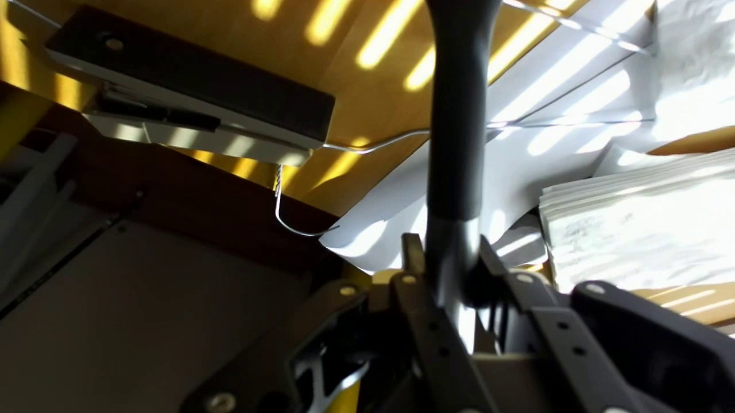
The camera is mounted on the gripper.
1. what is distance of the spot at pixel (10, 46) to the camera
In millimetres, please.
About 248 mm.
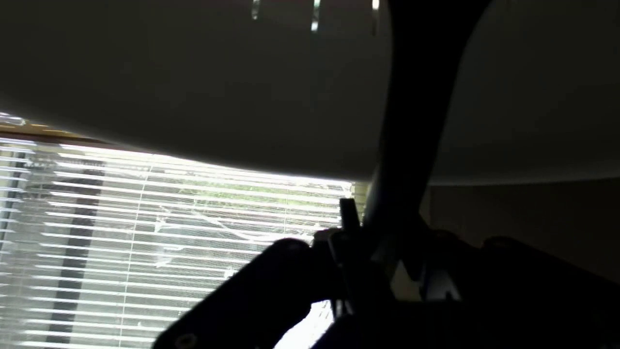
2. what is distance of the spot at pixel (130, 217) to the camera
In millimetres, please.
About 773 mm.
